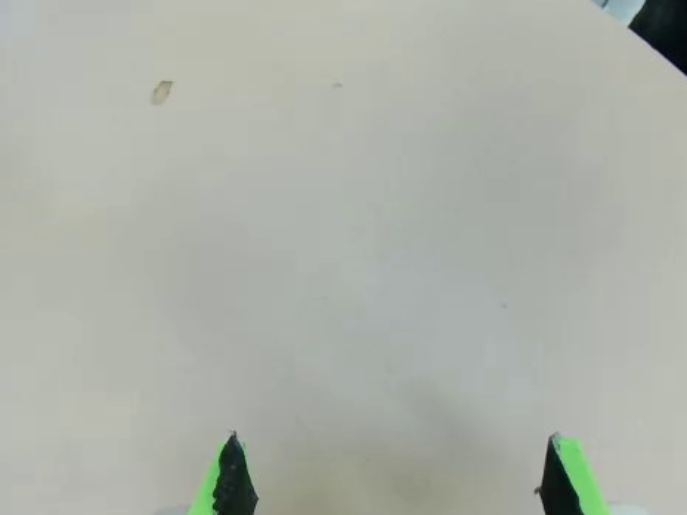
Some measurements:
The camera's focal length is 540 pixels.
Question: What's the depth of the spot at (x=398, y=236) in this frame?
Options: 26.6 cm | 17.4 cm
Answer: 26.6 cm

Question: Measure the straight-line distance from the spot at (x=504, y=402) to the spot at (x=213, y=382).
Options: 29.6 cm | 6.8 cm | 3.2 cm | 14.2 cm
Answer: 14.2 cm

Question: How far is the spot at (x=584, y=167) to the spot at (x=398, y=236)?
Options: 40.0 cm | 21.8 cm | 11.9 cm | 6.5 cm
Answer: 11.9 cm

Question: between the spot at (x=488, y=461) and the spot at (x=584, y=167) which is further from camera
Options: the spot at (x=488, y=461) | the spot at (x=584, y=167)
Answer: the spot at (x=584, y=167)

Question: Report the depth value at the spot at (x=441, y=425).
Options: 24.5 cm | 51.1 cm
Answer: 24.5 cm

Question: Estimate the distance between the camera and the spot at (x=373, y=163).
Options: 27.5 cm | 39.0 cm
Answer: 27.5 cm

